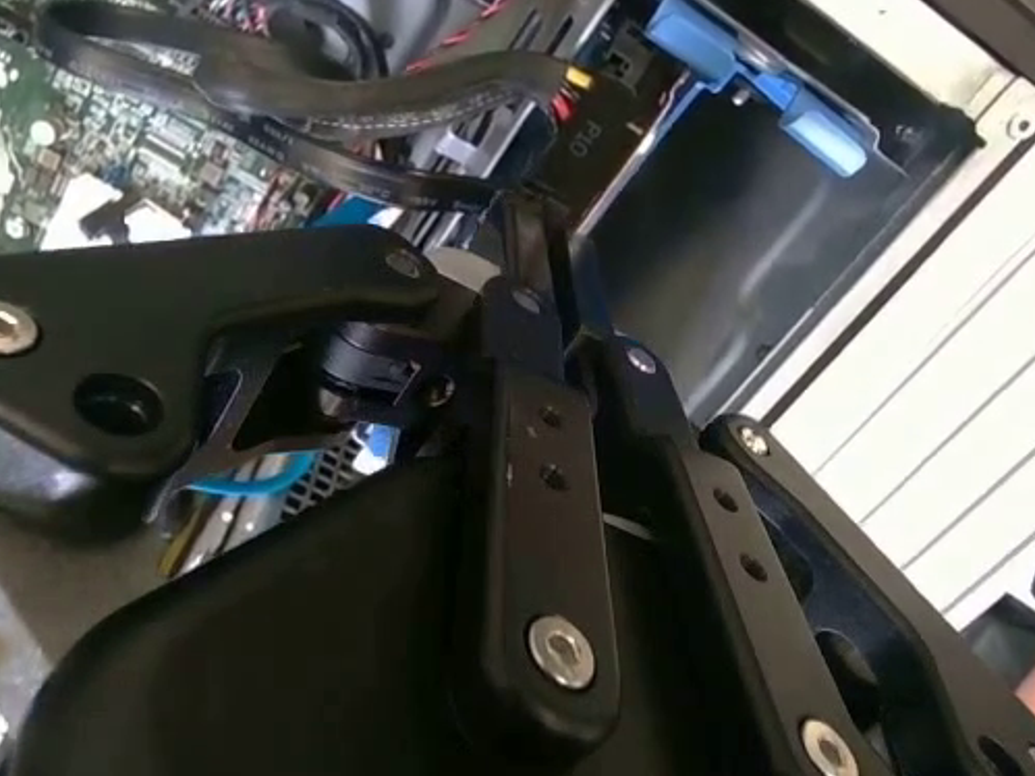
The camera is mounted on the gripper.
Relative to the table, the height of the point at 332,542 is 9 in.
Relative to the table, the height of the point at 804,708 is 10 in.
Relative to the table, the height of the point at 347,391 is 8 in.
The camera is 12 in above the table.
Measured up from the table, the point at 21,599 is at 10 in.
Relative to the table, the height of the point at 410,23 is 0 in.
